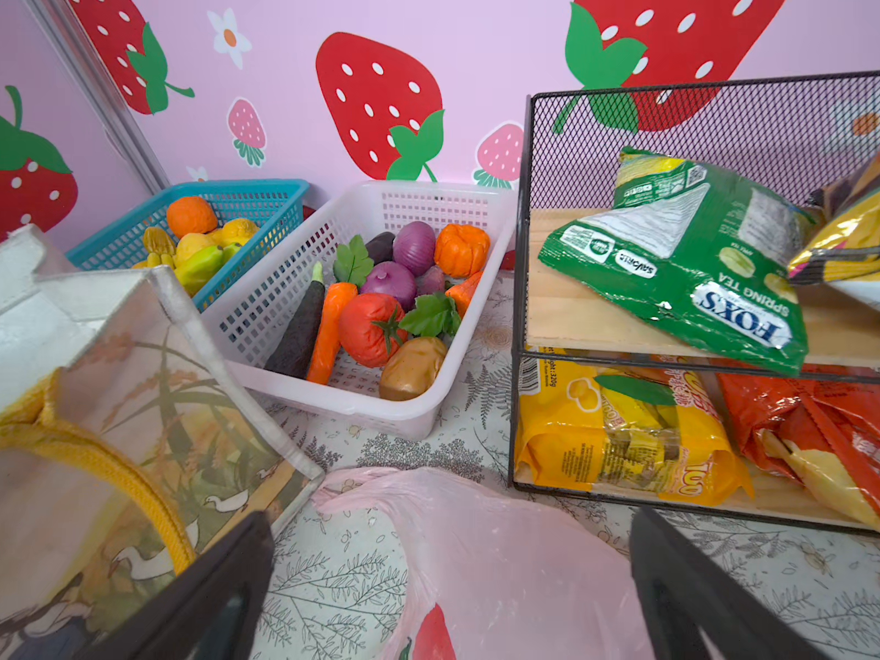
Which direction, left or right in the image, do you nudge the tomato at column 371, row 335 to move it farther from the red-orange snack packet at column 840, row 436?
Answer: left
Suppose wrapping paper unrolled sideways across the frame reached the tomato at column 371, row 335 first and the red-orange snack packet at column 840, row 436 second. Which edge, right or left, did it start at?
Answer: left
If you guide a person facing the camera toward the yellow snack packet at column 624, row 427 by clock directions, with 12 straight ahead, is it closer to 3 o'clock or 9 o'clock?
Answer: 9 o'clock
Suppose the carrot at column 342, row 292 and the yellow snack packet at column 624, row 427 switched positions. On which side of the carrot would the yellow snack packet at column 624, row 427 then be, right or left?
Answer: left
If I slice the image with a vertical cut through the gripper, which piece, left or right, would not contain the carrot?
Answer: right
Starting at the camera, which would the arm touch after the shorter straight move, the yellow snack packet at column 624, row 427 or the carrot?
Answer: the yellow snack packet
